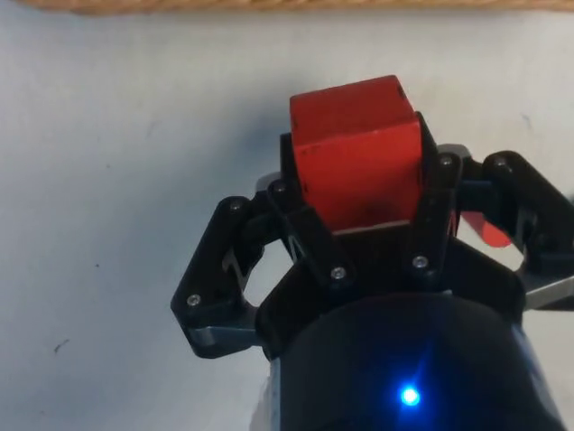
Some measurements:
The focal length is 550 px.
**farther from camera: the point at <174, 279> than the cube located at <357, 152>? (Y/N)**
Y

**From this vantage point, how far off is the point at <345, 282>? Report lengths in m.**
0.133 m

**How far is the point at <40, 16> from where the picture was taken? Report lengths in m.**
0.270 m

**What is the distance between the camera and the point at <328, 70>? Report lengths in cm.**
30.6 cm

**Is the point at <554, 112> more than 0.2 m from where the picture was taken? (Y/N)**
Y

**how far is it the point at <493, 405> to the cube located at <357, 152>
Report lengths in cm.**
10.2 cm

